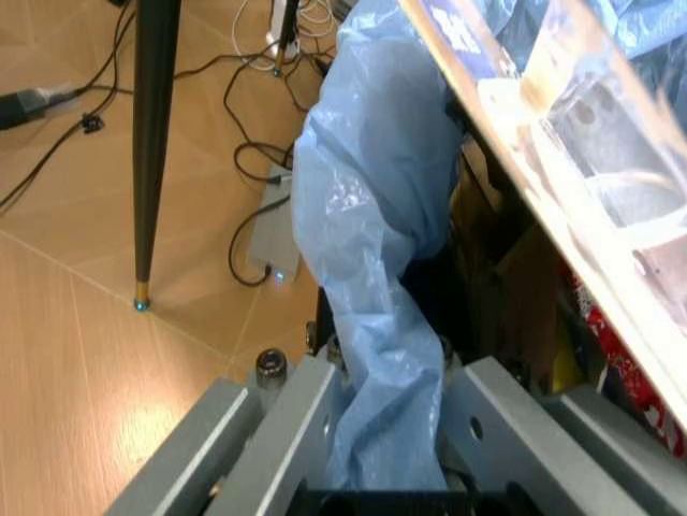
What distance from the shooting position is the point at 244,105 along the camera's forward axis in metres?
1.130

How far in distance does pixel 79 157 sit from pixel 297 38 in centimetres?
71.8

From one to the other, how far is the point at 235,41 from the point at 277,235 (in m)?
0.636

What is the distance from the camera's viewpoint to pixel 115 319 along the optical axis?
2.522 feet

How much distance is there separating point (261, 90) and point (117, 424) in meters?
0.852

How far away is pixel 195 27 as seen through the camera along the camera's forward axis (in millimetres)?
1192

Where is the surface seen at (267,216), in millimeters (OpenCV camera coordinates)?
(-202, -87, 955)

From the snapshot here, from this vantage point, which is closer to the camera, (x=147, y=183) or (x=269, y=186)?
(x=147, y=183)

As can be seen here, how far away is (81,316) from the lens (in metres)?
0.747

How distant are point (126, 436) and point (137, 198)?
383 mm

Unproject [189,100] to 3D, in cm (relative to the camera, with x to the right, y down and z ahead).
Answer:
(-46.8, -36.5, 106.5)

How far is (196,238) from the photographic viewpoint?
0.905m

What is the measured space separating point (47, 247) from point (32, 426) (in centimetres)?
29.4

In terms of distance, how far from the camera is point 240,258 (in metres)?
0.923

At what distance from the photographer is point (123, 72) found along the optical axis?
1022 mm

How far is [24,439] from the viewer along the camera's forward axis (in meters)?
0.644

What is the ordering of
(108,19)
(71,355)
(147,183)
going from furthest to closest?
(108,19) → (71,355) → (147,183)

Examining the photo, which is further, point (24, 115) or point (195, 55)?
point (195, 55)

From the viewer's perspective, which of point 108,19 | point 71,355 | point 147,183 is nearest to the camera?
point 147,183

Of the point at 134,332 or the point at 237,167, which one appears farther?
the point at 237,167

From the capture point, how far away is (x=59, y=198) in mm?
826

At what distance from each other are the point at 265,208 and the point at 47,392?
1.825 feet

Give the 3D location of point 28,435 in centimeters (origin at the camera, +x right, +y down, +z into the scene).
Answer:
(-58.7, 24.9, 64.7)
